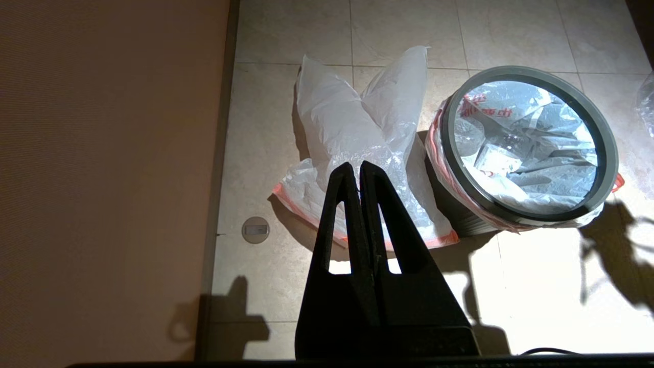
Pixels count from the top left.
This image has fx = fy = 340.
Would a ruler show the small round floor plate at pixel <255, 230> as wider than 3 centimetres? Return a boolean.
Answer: true
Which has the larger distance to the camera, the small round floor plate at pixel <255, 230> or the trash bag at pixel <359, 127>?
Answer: the small round floor plate
